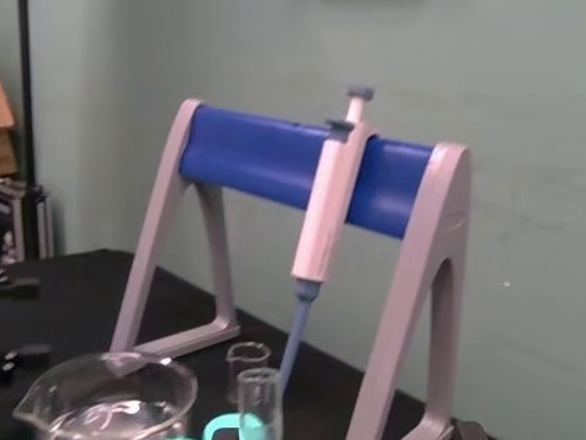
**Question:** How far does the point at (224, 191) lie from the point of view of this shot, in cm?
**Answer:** 115.0 cm

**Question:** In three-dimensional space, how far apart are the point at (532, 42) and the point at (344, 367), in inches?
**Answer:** 18.8 in

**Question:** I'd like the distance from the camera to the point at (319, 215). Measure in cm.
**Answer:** 39.0 cm

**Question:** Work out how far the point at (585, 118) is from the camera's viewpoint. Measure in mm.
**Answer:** 665 mm

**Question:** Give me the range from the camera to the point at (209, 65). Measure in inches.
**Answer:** 45.2 in

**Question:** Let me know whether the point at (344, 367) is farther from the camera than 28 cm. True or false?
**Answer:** True

